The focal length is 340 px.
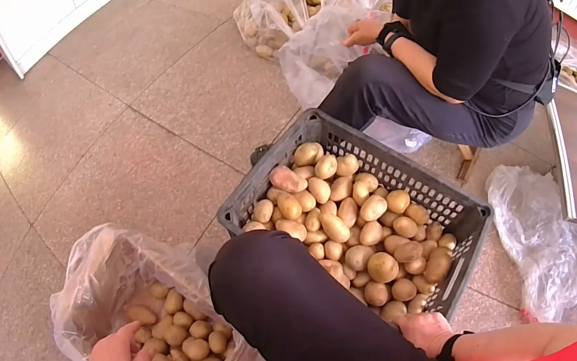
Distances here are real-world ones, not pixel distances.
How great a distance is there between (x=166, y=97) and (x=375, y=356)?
1093mm

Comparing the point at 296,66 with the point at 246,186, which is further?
the point at 296,66

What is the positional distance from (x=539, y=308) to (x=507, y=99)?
1.905 feet

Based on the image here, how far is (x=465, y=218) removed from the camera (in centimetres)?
68.7

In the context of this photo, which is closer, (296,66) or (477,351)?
(477,351)

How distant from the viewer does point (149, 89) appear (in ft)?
3.921

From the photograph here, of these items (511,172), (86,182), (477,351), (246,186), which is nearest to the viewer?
(477,351)

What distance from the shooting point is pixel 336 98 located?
0.705 metres

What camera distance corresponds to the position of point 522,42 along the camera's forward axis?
47.7 cm

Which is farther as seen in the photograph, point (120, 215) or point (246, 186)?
point (120, 215)

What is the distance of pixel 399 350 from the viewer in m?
0.419

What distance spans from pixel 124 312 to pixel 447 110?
932 mm

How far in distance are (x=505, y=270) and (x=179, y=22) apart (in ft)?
5.324

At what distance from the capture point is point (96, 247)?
2.306 feet

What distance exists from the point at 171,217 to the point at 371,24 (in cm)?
74.0

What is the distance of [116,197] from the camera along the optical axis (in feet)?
3.174

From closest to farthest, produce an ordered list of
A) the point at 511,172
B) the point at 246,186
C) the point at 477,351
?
the point at 477,351
the point at 246,186
the point at 511,172

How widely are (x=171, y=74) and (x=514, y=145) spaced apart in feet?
4.320

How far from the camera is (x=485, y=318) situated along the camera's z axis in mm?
753

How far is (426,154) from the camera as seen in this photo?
101.8cm

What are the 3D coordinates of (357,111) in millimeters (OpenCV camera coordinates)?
(144, -145, 696)

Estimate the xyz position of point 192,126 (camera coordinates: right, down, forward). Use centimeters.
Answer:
(-32.5, -17.7, 109.9)

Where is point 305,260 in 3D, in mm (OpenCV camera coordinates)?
(21, 104, 432)
